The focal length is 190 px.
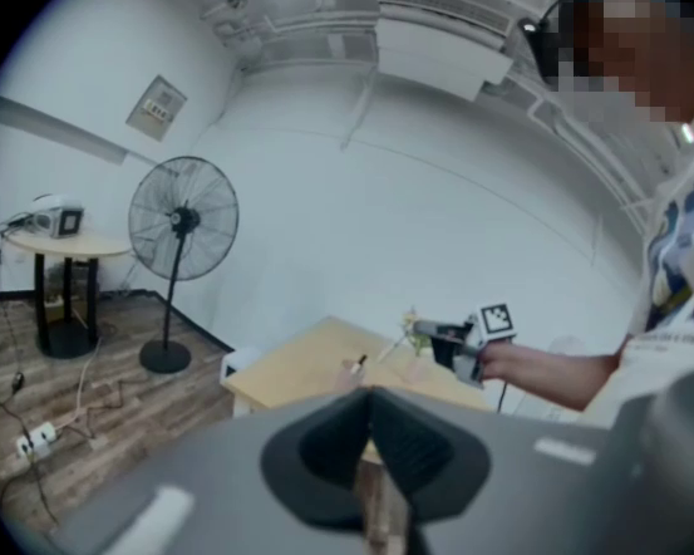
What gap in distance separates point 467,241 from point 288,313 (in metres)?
1.49

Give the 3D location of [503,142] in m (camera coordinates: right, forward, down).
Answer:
(1.390, 1.207, -1.286)

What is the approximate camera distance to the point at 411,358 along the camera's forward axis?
101.6 centimetres

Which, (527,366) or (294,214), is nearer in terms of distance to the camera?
(527,366)

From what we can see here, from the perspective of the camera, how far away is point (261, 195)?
1.57 m

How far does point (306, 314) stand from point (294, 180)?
1.12 meters

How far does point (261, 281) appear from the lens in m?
1.53

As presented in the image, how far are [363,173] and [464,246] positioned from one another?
966 millimetres

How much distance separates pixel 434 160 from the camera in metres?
1.32

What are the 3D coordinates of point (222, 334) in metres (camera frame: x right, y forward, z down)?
(-1.179, 1.588, 0.516)

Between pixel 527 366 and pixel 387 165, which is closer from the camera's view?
pixel 527 366

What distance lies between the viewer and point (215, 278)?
1628 mm

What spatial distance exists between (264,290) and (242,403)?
120.7 cm

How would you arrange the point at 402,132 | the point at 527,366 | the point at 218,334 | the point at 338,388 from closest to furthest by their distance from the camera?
1. the point at 527,366
2. the point at 338,388
3. the point at 402,132
4. the point at 218,334

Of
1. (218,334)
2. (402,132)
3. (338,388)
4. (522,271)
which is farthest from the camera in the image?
(218,334)

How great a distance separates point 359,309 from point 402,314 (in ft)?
1.03

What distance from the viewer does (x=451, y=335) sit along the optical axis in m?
0.31

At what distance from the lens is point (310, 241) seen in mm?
1462

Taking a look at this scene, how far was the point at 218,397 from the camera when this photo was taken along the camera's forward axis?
1.03m

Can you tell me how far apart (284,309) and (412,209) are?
1.26m

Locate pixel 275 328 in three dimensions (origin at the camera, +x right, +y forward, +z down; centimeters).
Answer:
(-59.3, 148.7, 41.0)

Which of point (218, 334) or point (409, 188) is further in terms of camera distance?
point (218, 334)

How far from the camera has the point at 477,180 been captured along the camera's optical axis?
4.091 ft
